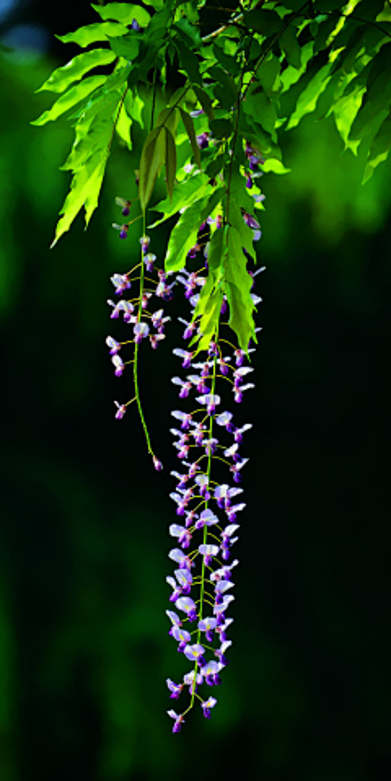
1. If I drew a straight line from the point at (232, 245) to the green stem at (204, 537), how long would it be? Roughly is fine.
0.23 m
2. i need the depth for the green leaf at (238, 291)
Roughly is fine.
0.73 m
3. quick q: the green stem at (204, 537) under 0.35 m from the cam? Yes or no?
no
